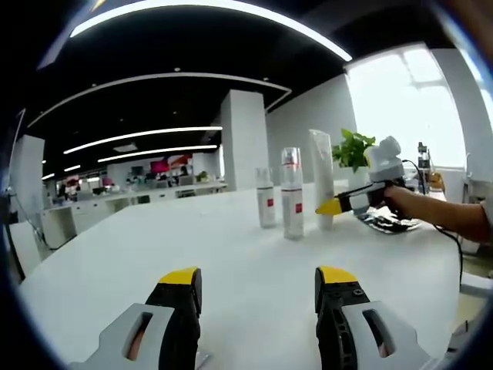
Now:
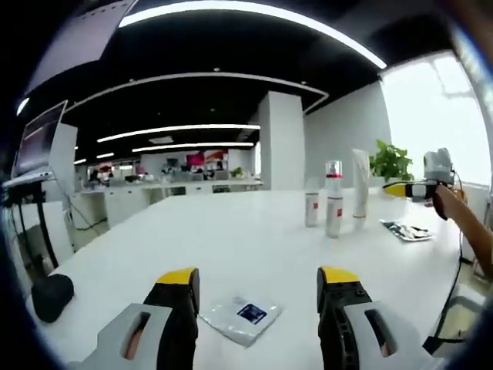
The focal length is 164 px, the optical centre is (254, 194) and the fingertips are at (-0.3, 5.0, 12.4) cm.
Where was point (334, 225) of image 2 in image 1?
[294, 224]
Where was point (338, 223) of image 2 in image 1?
[300, 221]
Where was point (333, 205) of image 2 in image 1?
[289, 199]
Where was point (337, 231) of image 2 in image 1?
[300, 231]
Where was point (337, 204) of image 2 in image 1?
[295, 198]
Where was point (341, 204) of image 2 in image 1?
[300, 198]
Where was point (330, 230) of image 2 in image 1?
[290, 230]
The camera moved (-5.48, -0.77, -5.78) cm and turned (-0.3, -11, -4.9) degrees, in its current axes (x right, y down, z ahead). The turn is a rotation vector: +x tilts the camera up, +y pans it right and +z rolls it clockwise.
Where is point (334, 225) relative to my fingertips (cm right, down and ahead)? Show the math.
In image 1: (294, 224)
Lens distortion: small
Corrected for the turn = (294, 224) rotated by (0.3, 11, 4.9) degrees = (326, 230)
Shift in x = 326 - 334 = -8 px, too small to triangulate
Depth by eye ~ 30.1 cm
Right of the camera ~ 16.4 cm
Down from the camera ~ 6.3 cm
From the fingertips = (right, down, depth) - fingertips = (16.4, 6.3, 30.1) - (-0.3, 5.0, 12.4) = (16.7, 1.3, 17.7) cm
Between the fingers? no
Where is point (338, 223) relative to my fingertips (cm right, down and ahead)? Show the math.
In image 1: (300, 221)
Lens distortion: small
Corrected for the turn = (300, 221) rotated by (0.3, 11, 4.9) degrees = (334, 228)
Shift in y = 228 - 223 = 5 px, too small to triangulate
Depth by eye ~ 29.9 cm
Right of the camera ~ 17.2 cm
Down from the camera ~ 5.8 cm
From the fingertips = (right, down, depth) - fingertips = (17.2, 5.8, 29.9) - (-0.3, 5.0, 12.4) = (17.5, 0.8, 17.5) cm
Between the fingers? no
